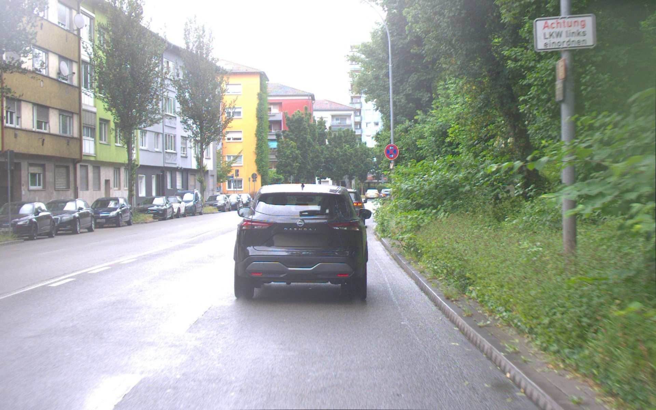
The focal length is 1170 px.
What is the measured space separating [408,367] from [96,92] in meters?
54.0

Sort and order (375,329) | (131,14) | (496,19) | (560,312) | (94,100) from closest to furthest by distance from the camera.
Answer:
1. (560,312)
2. (375,329)
3. (496,19)
4. (131,14)
5. (94,100)

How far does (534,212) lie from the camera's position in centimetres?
2297

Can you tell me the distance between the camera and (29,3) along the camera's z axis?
38.5 metres

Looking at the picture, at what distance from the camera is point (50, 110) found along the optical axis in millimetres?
59069

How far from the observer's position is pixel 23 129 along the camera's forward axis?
179 feet

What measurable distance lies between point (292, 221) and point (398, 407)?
262 inches

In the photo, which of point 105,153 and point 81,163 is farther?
point 105,153

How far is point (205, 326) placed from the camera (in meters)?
13.3

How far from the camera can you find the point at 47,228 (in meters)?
42.4

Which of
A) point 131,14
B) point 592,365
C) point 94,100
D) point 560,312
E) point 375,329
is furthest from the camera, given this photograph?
point 94,100

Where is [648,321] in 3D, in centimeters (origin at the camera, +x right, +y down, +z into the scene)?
(210, 78, 760)

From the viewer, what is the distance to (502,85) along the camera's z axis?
25.0m

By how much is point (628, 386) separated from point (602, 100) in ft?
41.9

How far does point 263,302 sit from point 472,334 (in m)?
3.84

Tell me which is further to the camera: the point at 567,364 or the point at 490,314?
the point at 490,314

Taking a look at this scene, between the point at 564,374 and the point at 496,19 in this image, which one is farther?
the point at 496,19

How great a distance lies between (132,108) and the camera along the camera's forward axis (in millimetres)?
63273

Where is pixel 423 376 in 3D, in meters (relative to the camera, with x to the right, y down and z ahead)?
(0.83, 1.48, 9.91)

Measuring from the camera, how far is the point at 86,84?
65881mm

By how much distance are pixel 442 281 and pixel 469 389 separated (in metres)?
9.48

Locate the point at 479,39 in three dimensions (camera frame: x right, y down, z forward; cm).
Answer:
(323, -337, 2469)

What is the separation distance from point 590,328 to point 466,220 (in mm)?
12565
